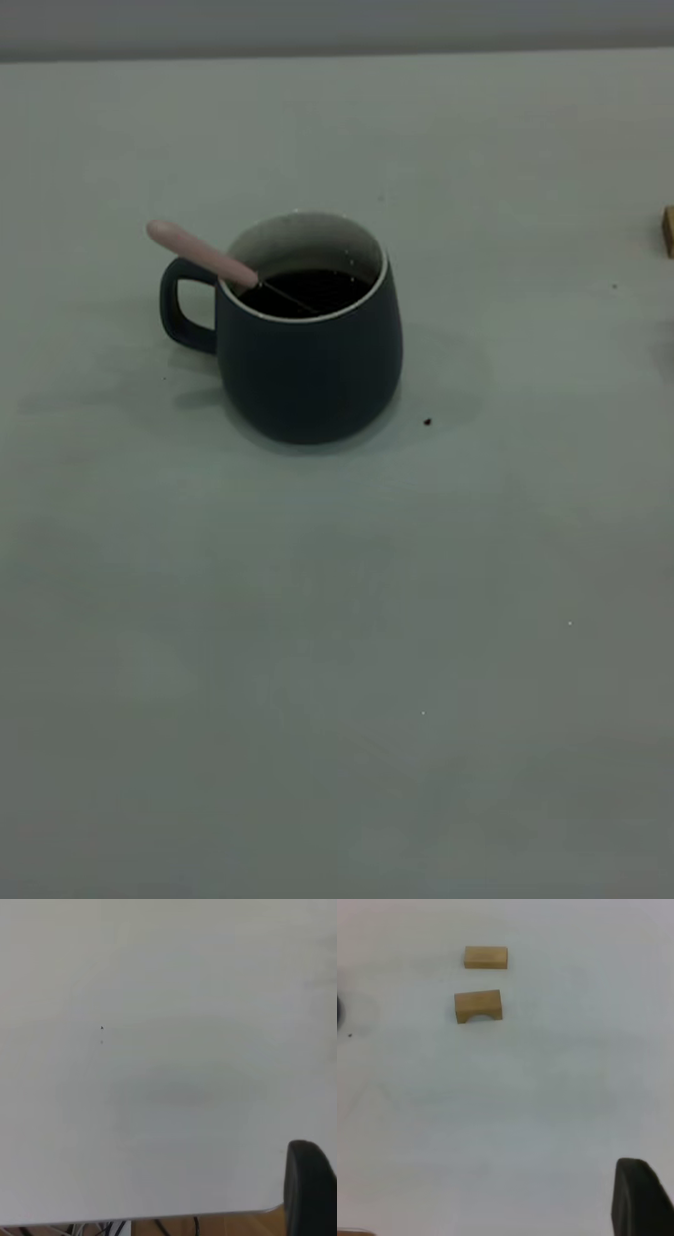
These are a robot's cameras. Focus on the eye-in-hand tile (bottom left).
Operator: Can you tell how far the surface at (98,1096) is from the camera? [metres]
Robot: 0.520
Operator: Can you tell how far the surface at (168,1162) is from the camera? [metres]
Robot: 0.479
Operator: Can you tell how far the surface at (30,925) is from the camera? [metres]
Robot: 0.645
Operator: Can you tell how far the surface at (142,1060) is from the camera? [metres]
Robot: 0.537
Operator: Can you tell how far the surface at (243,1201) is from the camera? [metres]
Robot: 0.455
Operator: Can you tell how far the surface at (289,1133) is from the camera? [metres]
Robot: 0.483
